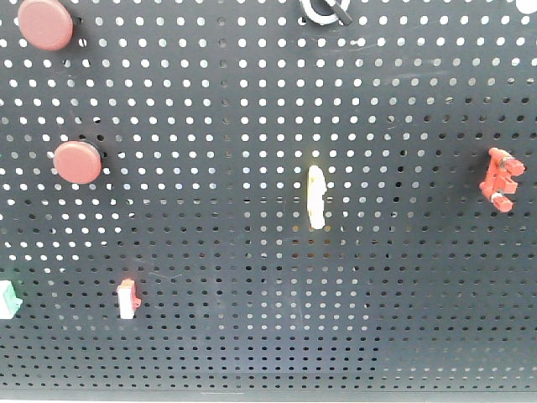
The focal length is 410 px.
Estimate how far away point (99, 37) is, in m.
0.328
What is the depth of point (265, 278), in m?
0.432
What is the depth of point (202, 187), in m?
0.387
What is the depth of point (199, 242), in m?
0.413
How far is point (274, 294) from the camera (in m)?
0.440
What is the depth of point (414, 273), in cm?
43.1
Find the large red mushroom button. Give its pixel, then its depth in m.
(47, 24), 0.302 m
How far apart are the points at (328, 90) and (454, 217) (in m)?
0.180
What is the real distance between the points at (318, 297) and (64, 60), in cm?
32.7
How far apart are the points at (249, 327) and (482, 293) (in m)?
0.253
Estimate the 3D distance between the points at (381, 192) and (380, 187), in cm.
0.5
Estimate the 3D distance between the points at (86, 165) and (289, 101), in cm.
18.2
